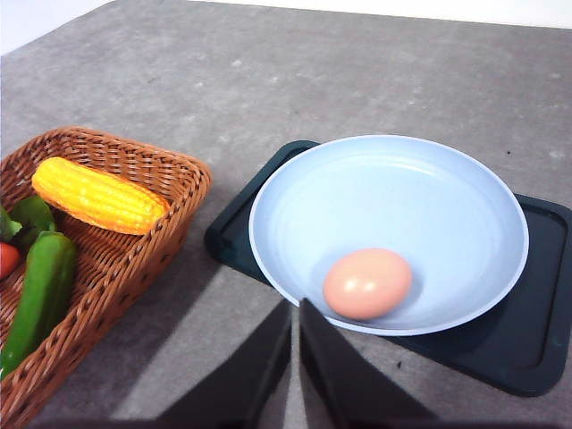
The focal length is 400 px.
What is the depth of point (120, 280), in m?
0.249
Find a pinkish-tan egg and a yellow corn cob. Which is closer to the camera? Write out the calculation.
Pinkish-tan egg: pixel (368, 281), depth ≈ 24.6 cm
Yellow corn cob: pixel (100, 198), depth ≈ 31.9 cm
Compare the depths: 24.6 < 31.9
Closer: pinkish-tan egg
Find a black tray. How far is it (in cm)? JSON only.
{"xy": [513, 348], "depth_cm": 24.8}
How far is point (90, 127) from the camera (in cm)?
49.4
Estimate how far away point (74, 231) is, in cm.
34.8
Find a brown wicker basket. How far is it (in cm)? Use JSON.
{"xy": [120, 264], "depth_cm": 25.5}
